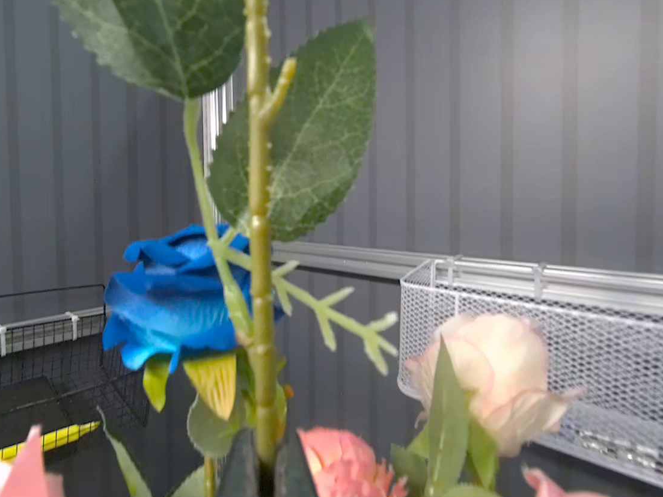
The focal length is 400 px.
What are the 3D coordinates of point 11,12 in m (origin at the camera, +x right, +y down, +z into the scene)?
(-0.426, -0.296, 0.464)

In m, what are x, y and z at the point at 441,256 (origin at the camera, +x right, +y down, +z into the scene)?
(0.131, 0.007, 0.528)

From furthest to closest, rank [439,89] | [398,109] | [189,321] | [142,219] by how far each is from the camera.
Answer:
[142,219]
[398,109]
[439,89]
[189,321]

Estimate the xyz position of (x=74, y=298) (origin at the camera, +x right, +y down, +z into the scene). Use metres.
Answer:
(-0.387, 0.071, 0.562)

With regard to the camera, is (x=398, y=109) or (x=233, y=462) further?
(x=398, y=109)

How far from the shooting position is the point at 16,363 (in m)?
0.498

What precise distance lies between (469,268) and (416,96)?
212mm

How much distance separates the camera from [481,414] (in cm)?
20.4

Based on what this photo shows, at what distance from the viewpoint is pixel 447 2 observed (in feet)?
1.630

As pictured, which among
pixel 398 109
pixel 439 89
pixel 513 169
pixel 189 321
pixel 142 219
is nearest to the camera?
pixel 189 321

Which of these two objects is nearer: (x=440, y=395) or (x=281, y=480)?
(x=281, y=480)

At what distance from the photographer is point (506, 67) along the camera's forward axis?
0.467m

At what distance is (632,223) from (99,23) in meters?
0.476

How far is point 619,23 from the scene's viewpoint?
16.11 inches

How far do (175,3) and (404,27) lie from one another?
0.525 meters

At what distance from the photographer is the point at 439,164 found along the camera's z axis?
1.713 ft

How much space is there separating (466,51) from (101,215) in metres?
0.551

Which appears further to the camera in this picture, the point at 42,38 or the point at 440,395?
the point at 42,38

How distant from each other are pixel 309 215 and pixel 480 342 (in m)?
0.158

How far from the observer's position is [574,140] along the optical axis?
44.0 centimetres

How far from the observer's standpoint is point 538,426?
21.3 centimetres

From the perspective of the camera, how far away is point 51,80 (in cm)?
51.2

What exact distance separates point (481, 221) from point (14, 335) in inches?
23.93
